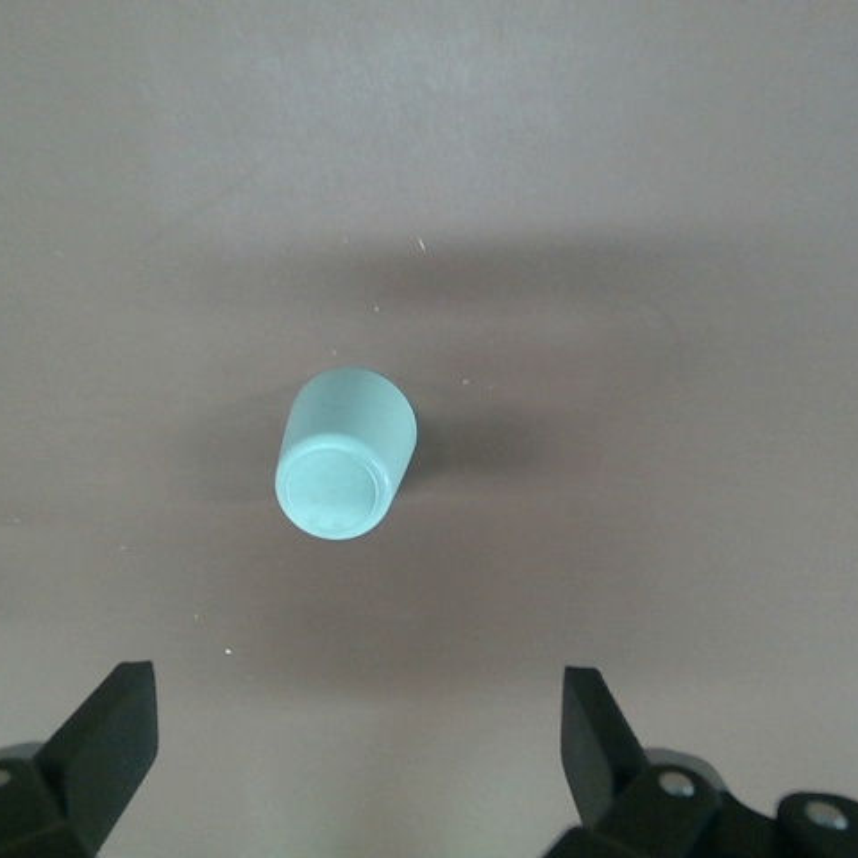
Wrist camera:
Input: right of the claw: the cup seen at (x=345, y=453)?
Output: No
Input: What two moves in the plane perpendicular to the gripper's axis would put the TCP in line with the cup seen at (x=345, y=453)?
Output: Move the gripper 0.02 meters to the left and 0.03 meters up.
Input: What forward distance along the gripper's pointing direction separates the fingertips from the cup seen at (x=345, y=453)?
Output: Something like 0.16 meters.
